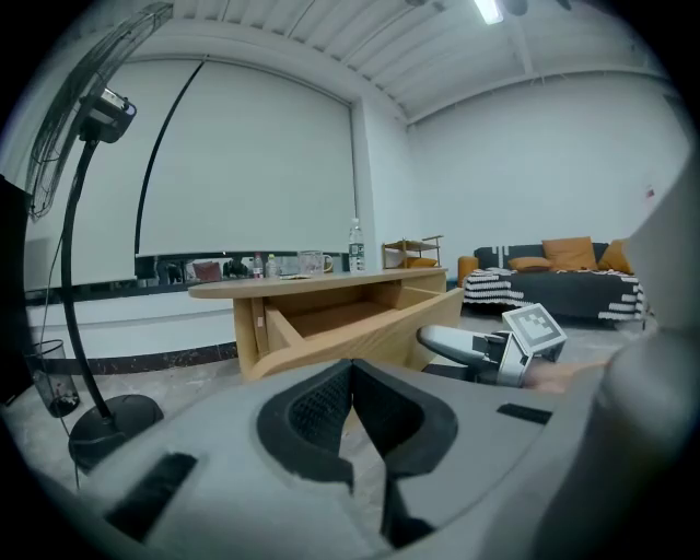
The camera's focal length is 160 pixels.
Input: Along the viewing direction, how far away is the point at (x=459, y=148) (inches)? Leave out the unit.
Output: 63.7
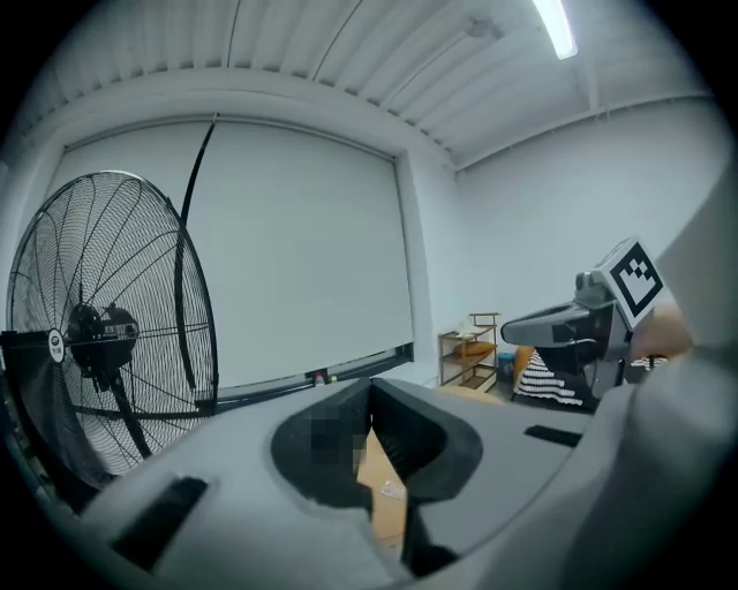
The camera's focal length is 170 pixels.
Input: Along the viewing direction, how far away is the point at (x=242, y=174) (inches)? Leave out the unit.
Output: 35.0
